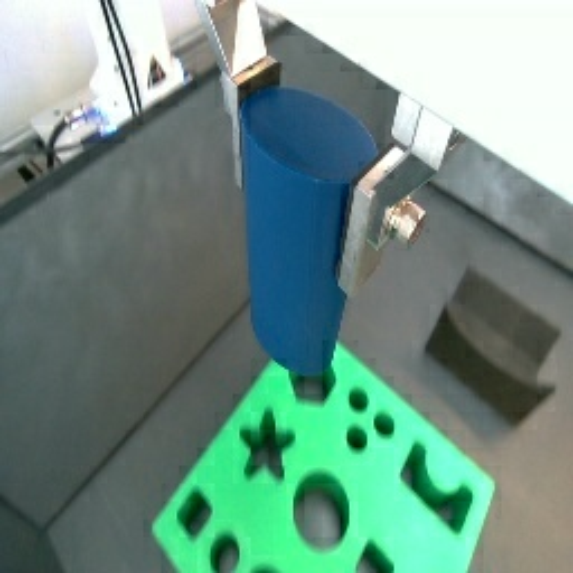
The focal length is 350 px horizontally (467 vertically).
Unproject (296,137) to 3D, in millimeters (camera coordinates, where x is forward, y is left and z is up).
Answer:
(133, -6, 43)

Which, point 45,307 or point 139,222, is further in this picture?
point 139,222

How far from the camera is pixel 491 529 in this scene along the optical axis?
1.170ft

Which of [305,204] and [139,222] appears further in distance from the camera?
[139,222]

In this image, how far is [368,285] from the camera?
503 millimetres

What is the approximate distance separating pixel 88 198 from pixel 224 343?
0.205 meters

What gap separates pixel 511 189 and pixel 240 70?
548 millimetres

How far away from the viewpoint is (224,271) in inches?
18.37

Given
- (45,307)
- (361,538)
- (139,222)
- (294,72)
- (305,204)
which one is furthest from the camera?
(294,72)

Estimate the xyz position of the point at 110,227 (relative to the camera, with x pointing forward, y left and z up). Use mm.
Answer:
(390, 189, 52)

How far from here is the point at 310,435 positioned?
0.354m

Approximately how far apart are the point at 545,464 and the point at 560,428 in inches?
1.74

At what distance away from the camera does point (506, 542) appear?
0.351 m

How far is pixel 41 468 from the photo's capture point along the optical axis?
1.169 ft

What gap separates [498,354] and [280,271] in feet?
1.323

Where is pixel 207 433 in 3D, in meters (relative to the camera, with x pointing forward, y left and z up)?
(0.407, 0.085, -0.126)

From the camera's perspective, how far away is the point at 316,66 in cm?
54.4

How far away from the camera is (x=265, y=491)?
33.0 centimetres

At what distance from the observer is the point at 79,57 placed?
2.376 feet

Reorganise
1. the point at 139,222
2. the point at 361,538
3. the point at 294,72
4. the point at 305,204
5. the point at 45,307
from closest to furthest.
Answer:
1. the point at 305,204
2. the point at 361,538
3. the point at 45,307
4. the point at 139,222
5. the point at 294,72

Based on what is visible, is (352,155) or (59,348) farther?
(59,348)

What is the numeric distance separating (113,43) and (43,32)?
0.295 metres

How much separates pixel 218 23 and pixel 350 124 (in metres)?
0.060
